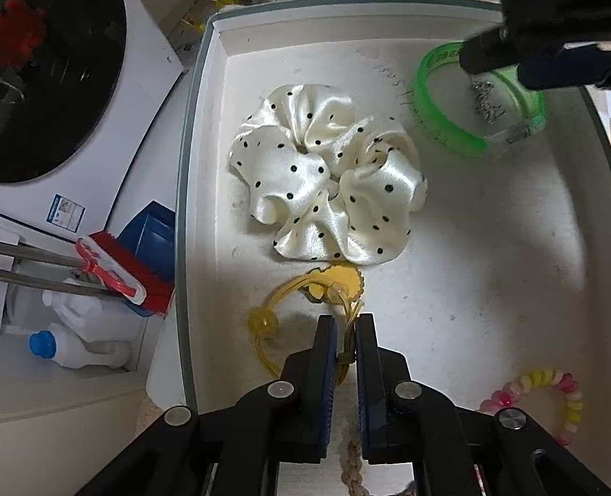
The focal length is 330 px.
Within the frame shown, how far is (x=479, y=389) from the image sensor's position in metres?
0.130

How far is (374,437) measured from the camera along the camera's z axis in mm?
63

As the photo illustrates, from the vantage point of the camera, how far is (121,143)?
2.479 feet

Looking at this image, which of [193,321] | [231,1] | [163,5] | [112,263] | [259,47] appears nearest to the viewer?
[193,321]

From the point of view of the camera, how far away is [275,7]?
154mm

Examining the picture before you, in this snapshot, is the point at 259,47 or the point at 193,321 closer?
the point at 193,321

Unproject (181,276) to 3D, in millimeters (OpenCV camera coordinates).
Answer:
(-50, 12, 129)

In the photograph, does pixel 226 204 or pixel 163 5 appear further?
pixel 163 5

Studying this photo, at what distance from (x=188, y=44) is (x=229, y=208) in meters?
1.090

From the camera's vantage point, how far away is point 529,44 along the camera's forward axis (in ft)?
0.240

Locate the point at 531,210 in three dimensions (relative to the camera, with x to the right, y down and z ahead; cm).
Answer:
(11.6, -1.9, 14.3)

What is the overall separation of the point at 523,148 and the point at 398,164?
0.089m

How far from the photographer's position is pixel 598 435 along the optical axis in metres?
0.111

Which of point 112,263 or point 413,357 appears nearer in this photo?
point 413,357

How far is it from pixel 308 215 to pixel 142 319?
76.5 centimetres

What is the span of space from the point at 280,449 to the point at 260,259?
100 millimetres

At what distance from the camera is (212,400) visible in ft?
0.435

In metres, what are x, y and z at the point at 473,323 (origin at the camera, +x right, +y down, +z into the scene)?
(0.076, 0.036, 0.136)

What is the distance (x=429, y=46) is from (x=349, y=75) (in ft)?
0.192

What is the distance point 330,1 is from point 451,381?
210mm

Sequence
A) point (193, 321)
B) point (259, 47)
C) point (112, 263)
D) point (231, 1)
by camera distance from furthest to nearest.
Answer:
point (231, 1) > point (112, 263) > point (259, 47) > point (193, 321)

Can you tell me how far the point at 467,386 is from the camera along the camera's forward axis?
0.429 ft

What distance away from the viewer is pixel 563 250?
137 mm
